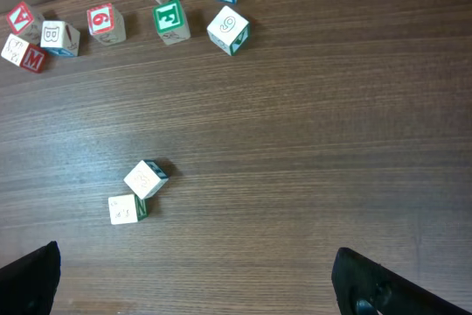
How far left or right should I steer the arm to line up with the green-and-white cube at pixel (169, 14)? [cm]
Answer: 3.0 centimetres to the left.
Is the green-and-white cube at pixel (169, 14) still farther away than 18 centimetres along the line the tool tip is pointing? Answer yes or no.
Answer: Yes.
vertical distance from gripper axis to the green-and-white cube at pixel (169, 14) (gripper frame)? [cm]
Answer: 8.4 centimetres up.
